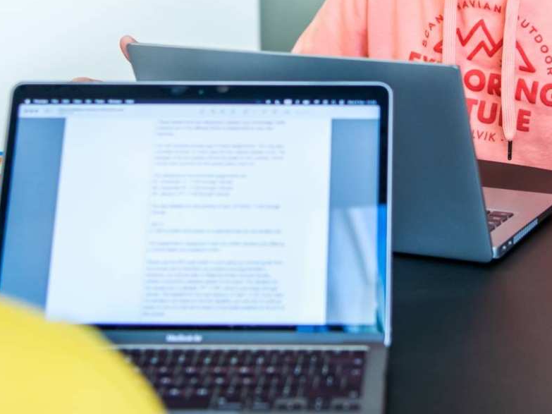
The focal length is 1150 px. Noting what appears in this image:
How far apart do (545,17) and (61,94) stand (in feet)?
2.65

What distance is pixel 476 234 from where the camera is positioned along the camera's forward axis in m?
1.03

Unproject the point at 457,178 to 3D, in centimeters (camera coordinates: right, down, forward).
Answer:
(16, -2, 100)

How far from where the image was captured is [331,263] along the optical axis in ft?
2.72

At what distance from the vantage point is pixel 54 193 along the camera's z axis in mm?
886

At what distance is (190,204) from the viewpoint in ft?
2.76

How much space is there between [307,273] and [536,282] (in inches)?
10.5

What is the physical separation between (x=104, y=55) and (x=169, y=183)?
81.1 inches

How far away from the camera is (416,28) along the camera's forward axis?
1.63 meters

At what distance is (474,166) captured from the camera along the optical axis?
99cm

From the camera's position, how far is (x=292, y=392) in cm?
75

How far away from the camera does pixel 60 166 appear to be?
89cm

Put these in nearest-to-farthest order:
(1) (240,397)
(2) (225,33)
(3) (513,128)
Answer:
(1) (240,397) < (3) (513,128) < (2) (225,33)

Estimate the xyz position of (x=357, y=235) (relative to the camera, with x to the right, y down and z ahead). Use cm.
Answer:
(6, 2, 84)

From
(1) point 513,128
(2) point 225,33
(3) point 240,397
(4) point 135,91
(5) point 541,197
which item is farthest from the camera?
(2) point 225,33

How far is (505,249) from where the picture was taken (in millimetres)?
1067

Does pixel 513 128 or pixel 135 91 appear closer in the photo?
pixel 135 91

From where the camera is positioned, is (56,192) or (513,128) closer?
(56,192)

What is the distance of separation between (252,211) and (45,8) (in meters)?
2.09

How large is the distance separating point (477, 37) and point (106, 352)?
3.94 ft

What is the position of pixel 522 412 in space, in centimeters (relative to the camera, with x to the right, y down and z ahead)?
(16, 14, 75)

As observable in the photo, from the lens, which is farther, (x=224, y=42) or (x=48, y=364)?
(x=224, y=42)

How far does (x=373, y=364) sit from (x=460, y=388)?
66 mm
